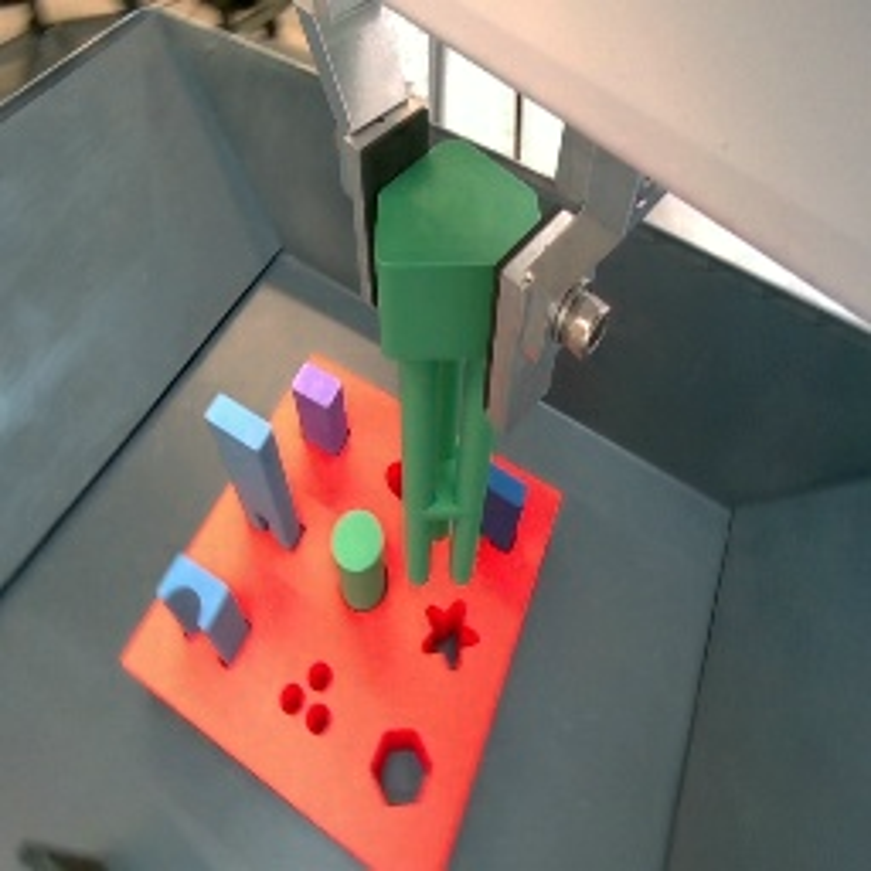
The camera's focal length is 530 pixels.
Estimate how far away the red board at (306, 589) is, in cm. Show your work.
Physical size: about 23.1 cm
Opposite edges: (201, 529), (500, 699)
Size in the image = sqrt((500 - 201)^2 + (699 - 529)^2) = 344 px
Distance from the camera = focal length * physical size / size in the image = 530 * 23.1 / 344 = 35.6 cm
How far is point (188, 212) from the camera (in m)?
0.522
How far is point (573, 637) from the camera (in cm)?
41.4
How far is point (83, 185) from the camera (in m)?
0.462
